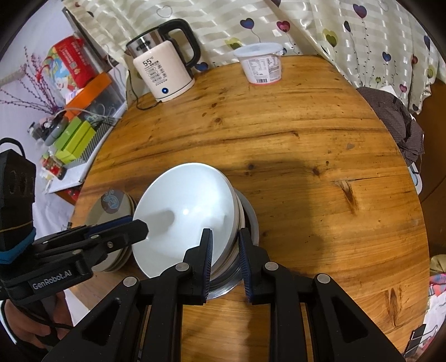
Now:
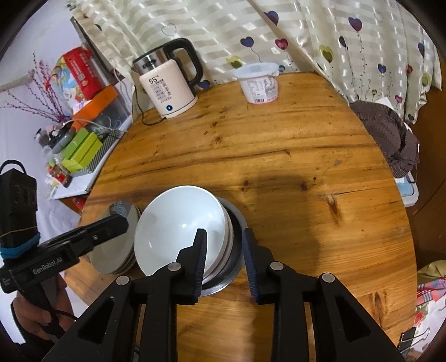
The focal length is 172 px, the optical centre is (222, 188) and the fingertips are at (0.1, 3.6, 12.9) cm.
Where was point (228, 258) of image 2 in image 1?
[237, 256]
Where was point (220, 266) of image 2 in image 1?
[229, 261]
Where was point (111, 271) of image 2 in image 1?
[105, 268]
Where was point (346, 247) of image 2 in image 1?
[362, 240]
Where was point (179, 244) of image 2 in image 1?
[181, 235]
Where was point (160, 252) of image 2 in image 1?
[159, 246]
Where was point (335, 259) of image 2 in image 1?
[351, 252]
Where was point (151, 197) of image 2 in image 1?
[145, 184]
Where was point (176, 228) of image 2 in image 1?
[175, 217]
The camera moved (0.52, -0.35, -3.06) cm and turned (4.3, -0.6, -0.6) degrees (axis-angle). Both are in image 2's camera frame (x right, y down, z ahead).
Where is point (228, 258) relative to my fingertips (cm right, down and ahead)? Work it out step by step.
Same point in image 1: (237, 256)
Lens distortion: too large to triangulate
Depth ≈ 15.9 cm
Right of the camera ≈ 0.6 cm
Down from the camera ≈ 6.9 cm
Offset = (right, down, depth) - fingertips = (0.6, 6.9, 15.9) - (0.1, 3.6, 12.9) = (0.5, 3.3, 3.0) cm
Between the fingers? no
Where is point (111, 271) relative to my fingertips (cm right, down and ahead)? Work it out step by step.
Same point in image 1: (105, 268)
Lens distortion: too large to triangulate
Depth ≈ 21.2 cm
Right of the camera ≈ -18.0 cm
Down from the camera ≈ 13.3 cm
Offset = (right, down, depth) - fingertips = (-18.0, 13.3, 21.2) - (0.1, 3.6, 12.9) = (-18.1, 9.7, 8.3) cm
Between the fingers? no
